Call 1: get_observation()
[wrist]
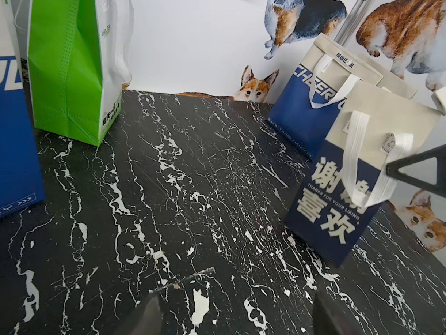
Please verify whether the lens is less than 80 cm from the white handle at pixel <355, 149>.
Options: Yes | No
Yes
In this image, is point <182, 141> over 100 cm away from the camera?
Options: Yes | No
No
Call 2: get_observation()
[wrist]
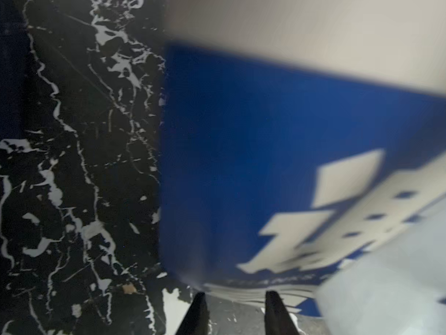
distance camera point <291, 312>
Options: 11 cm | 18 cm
18 cm
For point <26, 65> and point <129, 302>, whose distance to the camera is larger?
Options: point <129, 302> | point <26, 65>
point <26, 65>
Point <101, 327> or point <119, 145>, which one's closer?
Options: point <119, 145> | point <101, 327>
point <101, 327>
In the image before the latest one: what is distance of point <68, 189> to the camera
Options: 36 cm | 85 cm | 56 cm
36 cm
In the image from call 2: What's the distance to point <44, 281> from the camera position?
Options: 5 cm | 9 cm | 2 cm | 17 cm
17 cm
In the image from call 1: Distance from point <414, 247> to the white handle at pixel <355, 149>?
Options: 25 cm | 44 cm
44 cm
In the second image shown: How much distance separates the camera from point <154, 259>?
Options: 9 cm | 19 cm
19 cm
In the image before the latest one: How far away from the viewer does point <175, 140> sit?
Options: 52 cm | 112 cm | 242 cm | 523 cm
52 cm
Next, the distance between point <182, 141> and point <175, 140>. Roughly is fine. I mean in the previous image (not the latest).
2 cm
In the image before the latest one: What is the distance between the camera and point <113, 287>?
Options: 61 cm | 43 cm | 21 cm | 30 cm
30 cm
